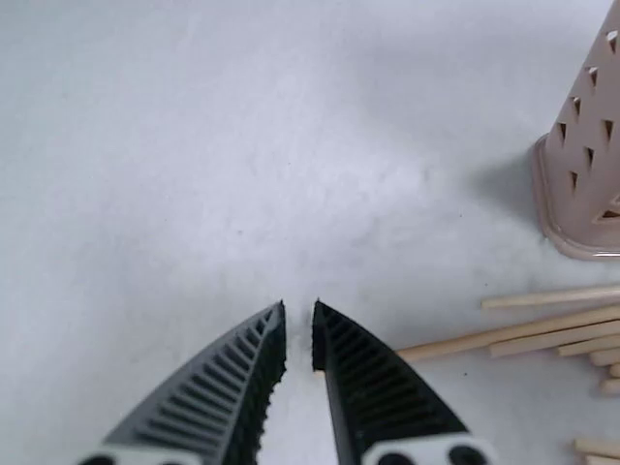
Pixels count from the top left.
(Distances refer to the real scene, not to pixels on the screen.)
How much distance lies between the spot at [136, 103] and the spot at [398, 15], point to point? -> 6.9 inches
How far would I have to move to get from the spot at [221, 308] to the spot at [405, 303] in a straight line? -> 3.4 inches
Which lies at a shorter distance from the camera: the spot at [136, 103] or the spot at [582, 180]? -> the spot at [582, 180]
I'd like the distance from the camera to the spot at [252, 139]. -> 9.9 inches
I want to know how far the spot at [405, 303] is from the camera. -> 7.7 inches
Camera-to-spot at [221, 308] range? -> 8.1 inches
